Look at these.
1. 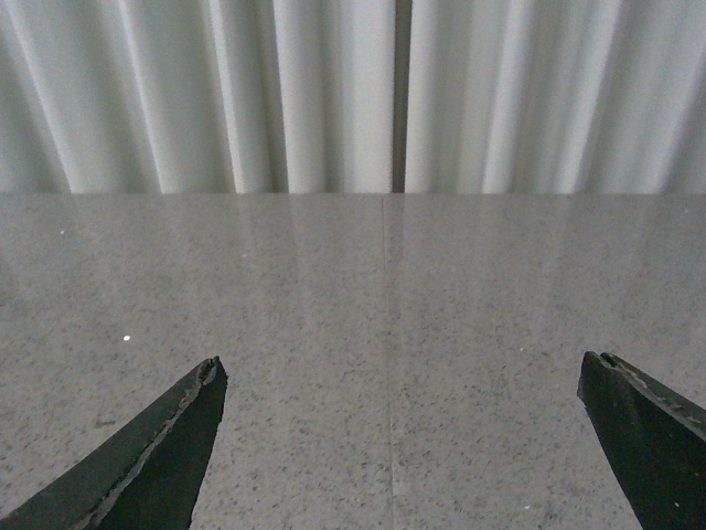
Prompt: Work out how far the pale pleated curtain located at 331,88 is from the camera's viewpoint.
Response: about 62.7 centimeters

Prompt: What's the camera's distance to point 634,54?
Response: about 59.8 centimeters

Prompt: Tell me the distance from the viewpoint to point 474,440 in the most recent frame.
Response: about 27.9 centimeters

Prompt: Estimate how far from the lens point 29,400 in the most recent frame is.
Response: about 30.8 centimeters

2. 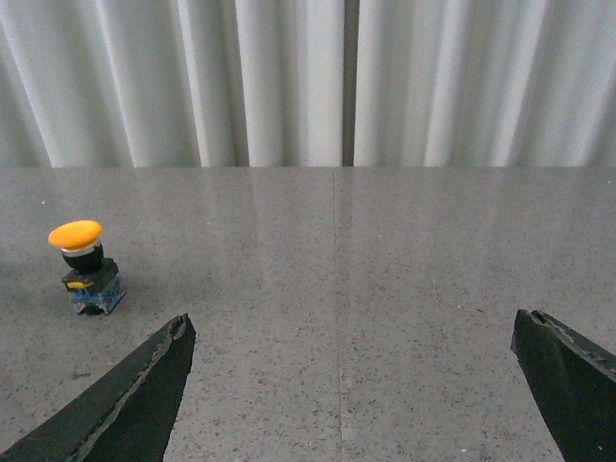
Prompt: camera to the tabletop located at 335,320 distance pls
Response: about 33.8 centimeters

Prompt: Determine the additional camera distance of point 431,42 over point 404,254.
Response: about 17.1 centimeters

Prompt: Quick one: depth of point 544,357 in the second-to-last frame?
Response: about 34.7 centimeters

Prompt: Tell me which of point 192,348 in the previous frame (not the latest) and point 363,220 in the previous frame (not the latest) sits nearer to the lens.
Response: point 192,348 in the previous frame (not the latest)

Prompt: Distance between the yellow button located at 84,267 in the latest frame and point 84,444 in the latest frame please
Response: about 30.6 centimeters

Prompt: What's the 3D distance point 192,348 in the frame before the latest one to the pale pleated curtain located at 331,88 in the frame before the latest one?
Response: about 43.3 centimeters

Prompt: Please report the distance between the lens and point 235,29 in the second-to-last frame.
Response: about 57.0 centimeters

